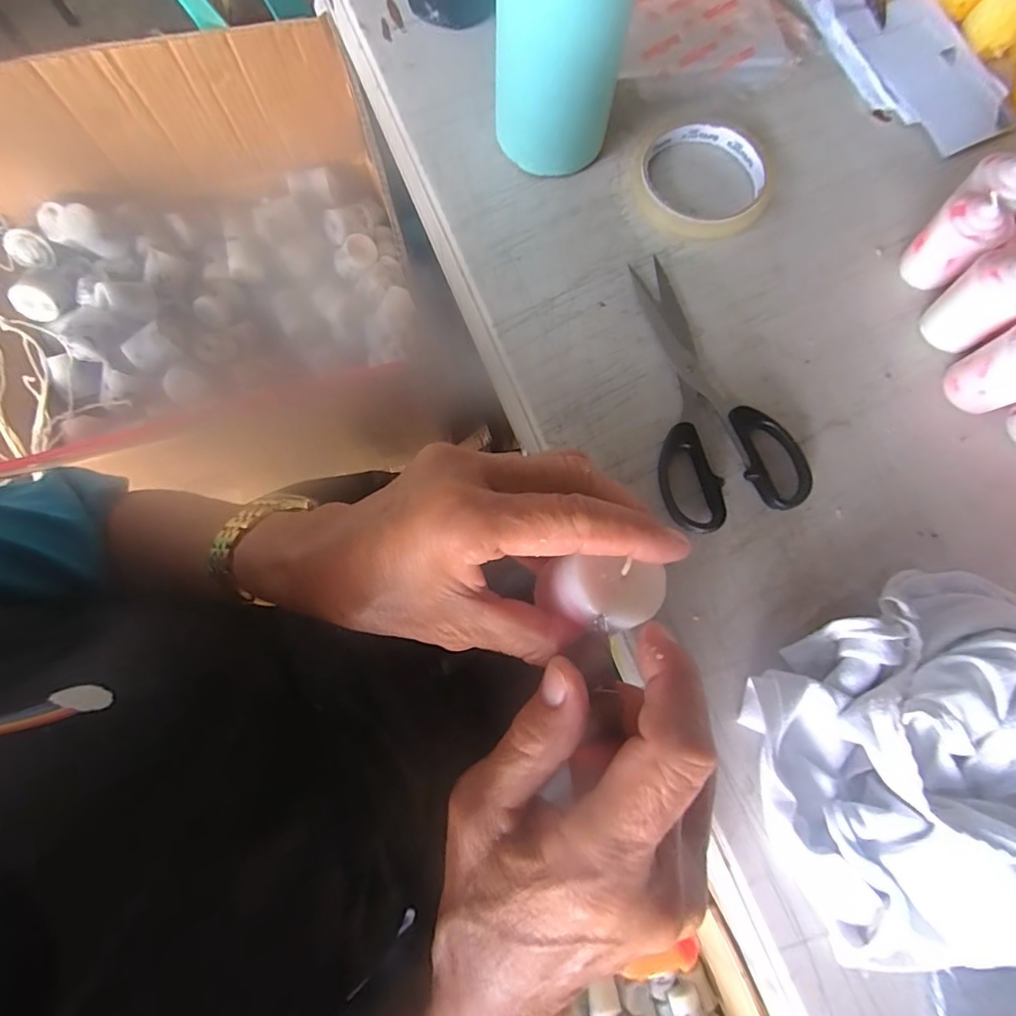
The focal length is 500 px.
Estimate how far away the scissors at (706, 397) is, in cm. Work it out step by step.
Edges: (632, 267), (710, 534)
Actual span parallel to the image plane ≈ 16.0 cm
Span in pixels = √((710 − 632)² + (534 − 267)²) = 278 px
Distance = focal length × actual span / span in pixels = 500 × 16.0 / 278 = 28.8 cm
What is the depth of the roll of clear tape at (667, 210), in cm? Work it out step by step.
Edges: (638, 180), (769, 180)
Actual span parallel to the image plane ≈ 8.5 cm
Span in pixels = 769 − 638 = 131 px
Distance = focal length × actual span / span in pixels = 500 × 8.5 / 131 = 32.4 cm
